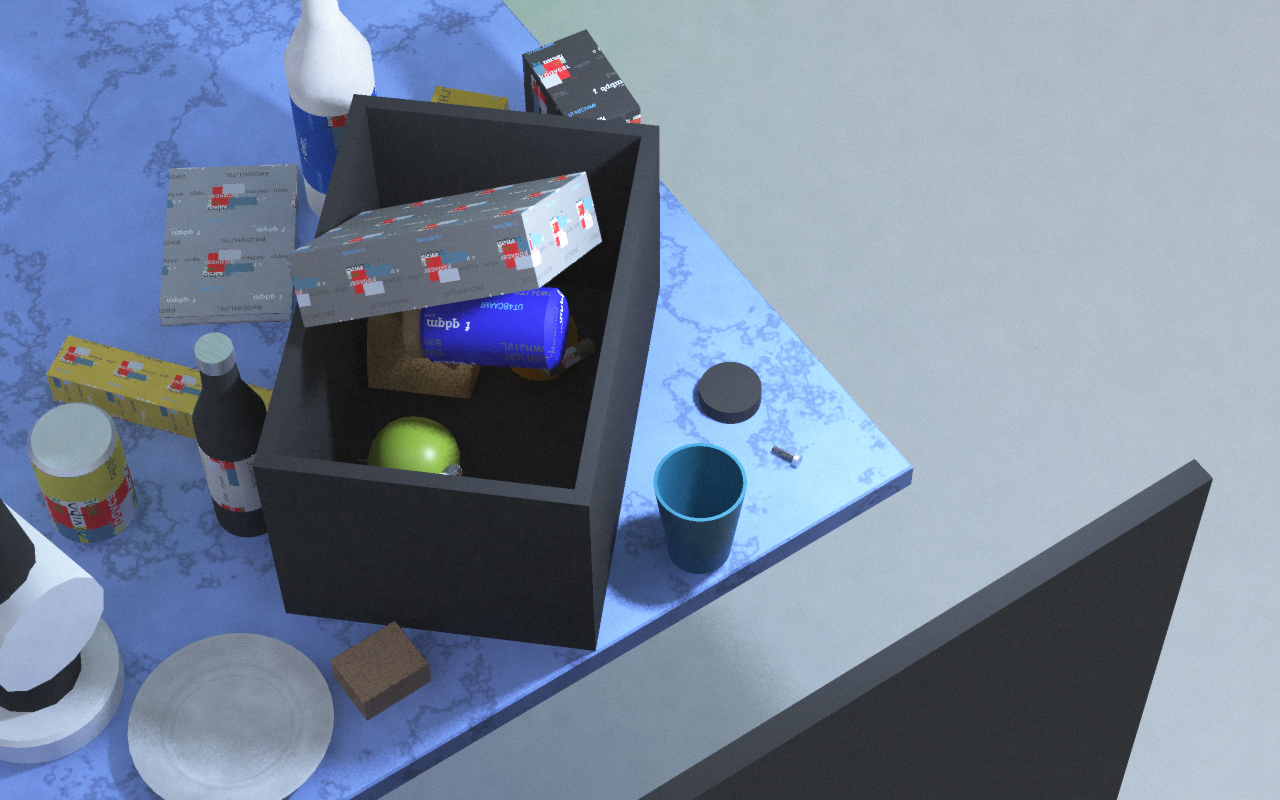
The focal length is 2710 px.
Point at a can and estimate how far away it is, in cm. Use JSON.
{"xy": [82, 472], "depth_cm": 219.8}
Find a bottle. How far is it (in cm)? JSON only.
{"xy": [228, 436], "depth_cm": 216.9}
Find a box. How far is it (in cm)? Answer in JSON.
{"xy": [445, 250], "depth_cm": 206.2}
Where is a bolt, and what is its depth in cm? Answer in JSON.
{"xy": [788, 455], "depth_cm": 232.1}
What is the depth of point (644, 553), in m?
2.275
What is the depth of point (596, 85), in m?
2.348
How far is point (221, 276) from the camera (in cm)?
243.1
